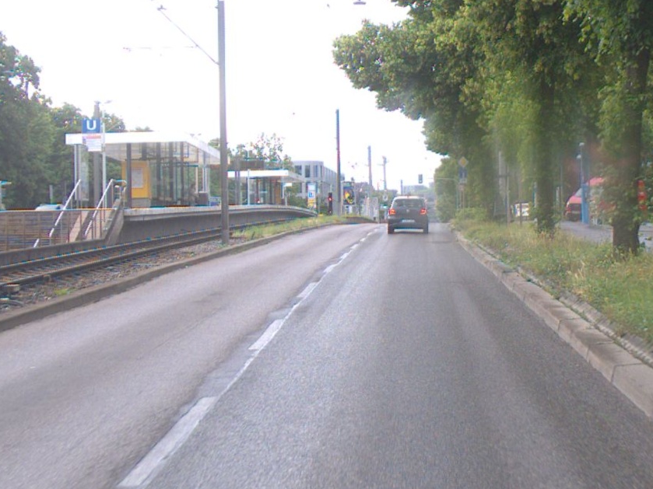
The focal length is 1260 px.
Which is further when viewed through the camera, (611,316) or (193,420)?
(611,316)

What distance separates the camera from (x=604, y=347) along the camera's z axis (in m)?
11.4

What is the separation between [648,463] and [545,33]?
2155 cm

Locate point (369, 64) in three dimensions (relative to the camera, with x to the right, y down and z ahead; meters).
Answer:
(1.74, -6.94, 50.44)

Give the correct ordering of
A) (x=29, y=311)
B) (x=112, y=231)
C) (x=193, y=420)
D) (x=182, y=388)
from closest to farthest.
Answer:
1. (x=193, y=420)
2. (x=182, y=388)
3. (x=29, y=311)
4. (x=112, y=231)

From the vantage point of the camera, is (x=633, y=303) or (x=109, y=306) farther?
(x=109, y=306)

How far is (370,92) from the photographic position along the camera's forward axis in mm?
50826

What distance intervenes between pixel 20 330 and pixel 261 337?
10.0 ft

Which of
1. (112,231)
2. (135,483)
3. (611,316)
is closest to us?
(135,483)

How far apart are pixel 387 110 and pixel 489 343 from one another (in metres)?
42.7

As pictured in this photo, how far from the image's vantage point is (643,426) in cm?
845

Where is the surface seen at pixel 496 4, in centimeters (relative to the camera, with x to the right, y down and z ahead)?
(385, -521, 2818)

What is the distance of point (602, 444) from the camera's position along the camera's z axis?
7.98 metres

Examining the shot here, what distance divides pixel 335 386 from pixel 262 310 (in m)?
6.90

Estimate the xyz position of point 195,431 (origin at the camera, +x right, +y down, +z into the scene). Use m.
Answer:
(-0.86, 1.19, 8.52)

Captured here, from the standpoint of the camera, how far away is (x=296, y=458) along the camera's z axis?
7715 millimetres

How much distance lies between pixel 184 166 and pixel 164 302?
50361 mm

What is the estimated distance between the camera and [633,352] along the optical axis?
431 inches

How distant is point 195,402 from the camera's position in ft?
31.7

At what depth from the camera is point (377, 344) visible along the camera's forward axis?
13.2m

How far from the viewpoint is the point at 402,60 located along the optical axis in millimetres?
49312

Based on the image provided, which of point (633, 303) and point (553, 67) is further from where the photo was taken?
point (553, 67)

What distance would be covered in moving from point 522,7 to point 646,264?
11.0 m
